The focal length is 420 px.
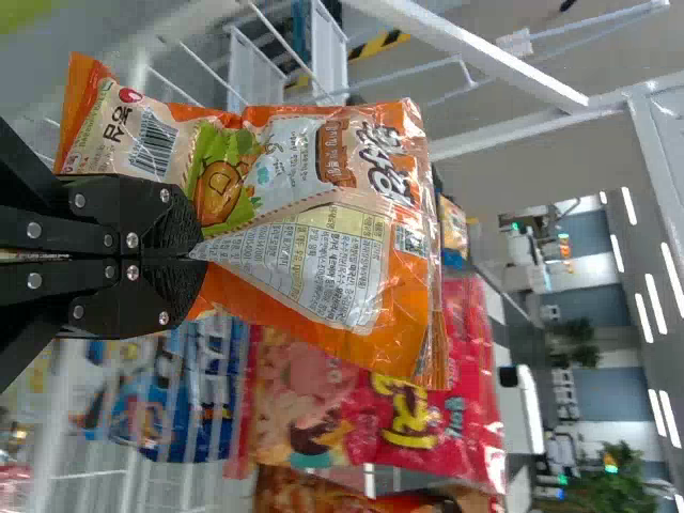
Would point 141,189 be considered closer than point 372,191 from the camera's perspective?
Yes

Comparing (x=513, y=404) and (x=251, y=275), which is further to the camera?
(x=513, y=404)

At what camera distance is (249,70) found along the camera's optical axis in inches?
76.13

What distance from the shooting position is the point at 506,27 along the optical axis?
1.672 meters

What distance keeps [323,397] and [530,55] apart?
1647mm

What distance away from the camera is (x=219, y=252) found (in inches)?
6.59

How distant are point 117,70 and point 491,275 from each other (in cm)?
658.3

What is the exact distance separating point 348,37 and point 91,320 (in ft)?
7.289

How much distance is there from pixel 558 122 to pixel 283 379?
35.5cm

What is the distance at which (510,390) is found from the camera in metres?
3.556

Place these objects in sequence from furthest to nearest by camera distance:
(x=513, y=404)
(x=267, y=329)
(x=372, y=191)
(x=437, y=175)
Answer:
(x=513, y=404) → (x=437, y=175) → (x=267, y=329) → (x=372, y=191)

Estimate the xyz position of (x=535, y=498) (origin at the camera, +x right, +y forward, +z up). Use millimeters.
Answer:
(2843, 6268, -3688)

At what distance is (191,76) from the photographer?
1.718m

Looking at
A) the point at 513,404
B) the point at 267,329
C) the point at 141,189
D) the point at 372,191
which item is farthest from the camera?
the point at 513,404

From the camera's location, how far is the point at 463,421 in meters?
0.312

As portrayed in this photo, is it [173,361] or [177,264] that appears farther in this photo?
[173,361]

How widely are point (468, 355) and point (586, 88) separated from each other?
4.965ft

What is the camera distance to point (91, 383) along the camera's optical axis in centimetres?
40.7

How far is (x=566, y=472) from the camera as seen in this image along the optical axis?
672.0 centimetres

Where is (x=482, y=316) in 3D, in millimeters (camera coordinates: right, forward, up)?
(111, 344, -52)

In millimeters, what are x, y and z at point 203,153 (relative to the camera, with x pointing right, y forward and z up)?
(-74, 217, 52)

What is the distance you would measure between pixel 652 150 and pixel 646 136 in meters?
0.016

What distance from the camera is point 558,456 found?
6.781 metres
